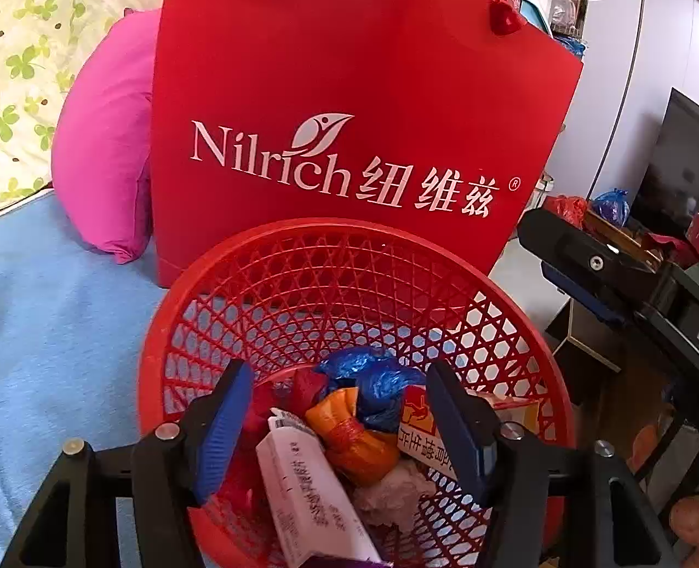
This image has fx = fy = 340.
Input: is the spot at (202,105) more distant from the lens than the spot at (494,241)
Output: no
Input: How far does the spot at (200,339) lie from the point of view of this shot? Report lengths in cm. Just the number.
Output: 16.9
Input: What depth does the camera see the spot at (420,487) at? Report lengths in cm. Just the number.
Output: 18.7
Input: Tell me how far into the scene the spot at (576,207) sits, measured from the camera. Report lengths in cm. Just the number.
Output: 154.4
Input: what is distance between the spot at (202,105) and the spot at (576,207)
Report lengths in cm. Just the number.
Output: 195.0
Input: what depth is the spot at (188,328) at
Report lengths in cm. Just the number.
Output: 15.4
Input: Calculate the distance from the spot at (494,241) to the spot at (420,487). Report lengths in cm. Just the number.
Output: 22.8
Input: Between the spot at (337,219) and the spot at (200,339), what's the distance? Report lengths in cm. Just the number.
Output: 12.4
